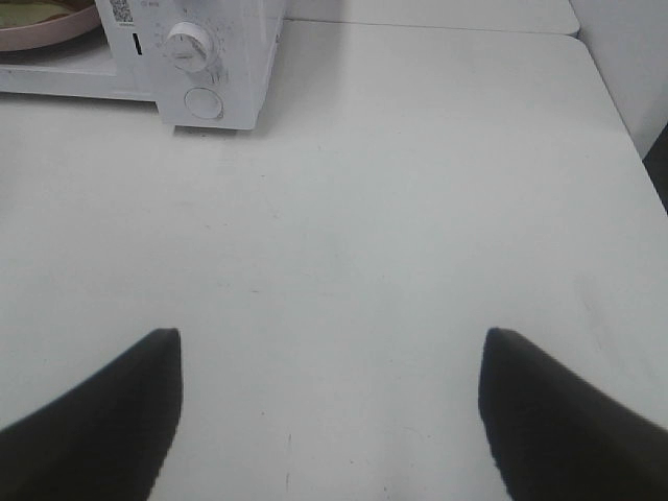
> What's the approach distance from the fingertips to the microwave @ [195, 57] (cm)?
36.4 cm more.
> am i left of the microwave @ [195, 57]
no
